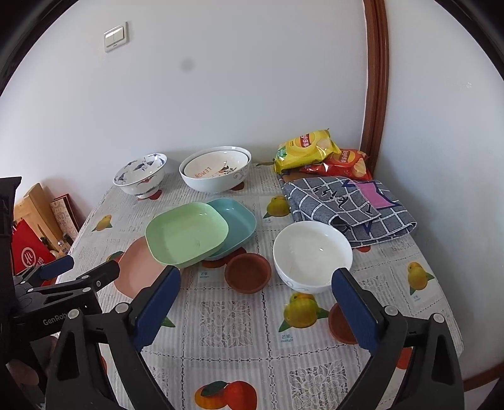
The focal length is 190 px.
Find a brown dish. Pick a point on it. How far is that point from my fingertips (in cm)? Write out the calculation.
Where the fingertips would meet: at (257, 268), depth ~ 12.9 cm
Brown dish: at (247, 273), depth ~ 30.2 cm
Forward = object depth - fingertip depth = 30.2 - 12.9 = 17.3 cm
Right of the fingertips ~ -1.5 cm
Down from the fingertips ~ 5.7 cm
Total distance = sqrt(forward**2 + right**2 + down**2) = sqrt(17.3**2 + (-1.5)**2 + 5.7**2) = 18.3 cm
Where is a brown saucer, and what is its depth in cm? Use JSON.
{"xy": [340, 329], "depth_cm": 21.1}
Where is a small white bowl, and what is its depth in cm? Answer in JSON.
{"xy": [226, 181], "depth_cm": 44.5}
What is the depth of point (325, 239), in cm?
30.8
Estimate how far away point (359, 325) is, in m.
0.07
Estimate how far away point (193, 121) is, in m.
0.53
